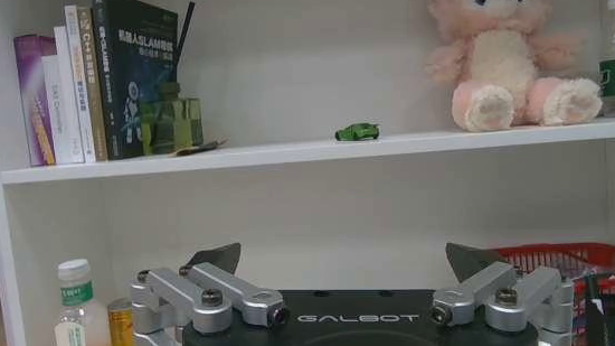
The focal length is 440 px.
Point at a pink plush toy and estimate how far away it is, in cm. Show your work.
Pixel: (490, 12)
Opposite edges: (437, 49), (574, 38)
Size in pixels = √((574 − 437)² + (49 − 38)²) = 137 px
Real size ≈ 20.7 cm
Distance = focal length × real size ÷ size in pixels = 440 × 20.7 ÷ 137 = 66.5 cm
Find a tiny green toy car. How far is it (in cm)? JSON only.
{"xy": [358, 132], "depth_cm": 63.8}
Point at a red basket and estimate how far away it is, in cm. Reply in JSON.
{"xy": [571, 259], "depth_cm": 79.7}
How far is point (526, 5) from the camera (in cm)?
67.3
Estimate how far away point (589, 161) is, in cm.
79.3
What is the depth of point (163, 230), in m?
0.88
